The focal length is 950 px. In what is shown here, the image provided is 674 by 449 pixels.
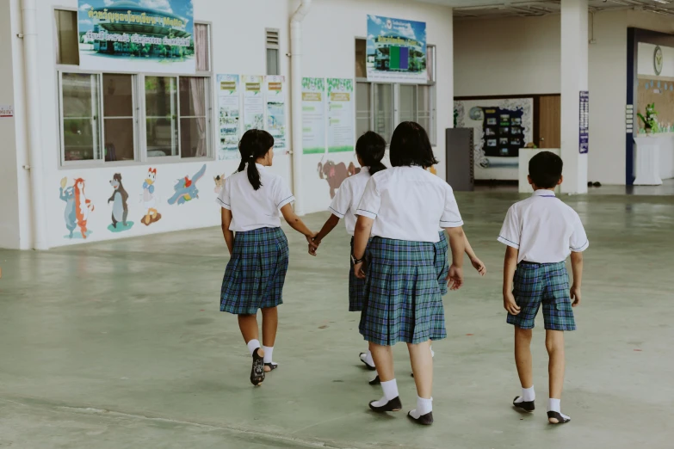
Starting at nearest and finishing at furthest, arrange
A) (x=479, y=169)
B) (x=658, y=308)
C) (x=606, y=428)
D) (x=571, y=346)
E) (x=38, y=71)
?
1. (x=606, y=428)
2. (x=571, y=346)
3. (x=658, y=308)
4. (x=38, y=71)
5. (x=479, y=169)

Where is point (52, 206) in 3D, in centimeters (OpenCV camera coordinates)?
(-311, -19, 1036)

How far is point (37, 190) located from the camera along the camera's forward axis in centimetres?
1011

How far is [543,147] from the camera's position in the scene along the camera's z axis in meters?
18.9

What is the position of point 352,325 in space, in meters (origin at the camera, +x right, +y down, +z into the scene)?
(0.10, 0.65, 6.07)

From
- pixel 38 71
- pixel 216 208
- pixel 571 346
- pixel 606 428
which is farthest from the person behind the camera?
pixel 216 208

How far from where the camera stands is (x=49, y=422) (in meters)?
4.07

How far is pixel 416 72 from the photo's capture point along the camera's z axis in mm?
16469

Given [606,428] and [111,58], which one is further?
[111,58]

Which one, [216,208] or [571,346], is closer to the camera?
[571,346]

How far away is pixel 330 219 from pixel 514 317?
1.12 metres

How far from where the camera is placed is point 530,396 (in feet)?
13.5

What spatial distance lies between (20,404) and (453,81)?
15.4 m

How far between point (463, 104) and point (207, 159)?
888 cm

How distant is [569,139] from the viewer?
53.9 ft

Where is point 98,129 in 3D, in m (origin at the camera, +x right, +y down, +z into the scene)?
(-2.74, -1.09, 10.89)

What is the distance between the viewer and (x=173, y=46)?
460 inches

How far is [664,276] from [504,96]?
12057 millimetres

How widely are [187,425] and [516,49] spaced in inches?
650

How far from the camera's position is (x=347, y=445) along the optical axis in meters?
3.71

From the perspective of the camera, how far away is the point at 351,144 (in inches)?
592

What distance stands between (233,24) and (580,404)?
31.0 ft
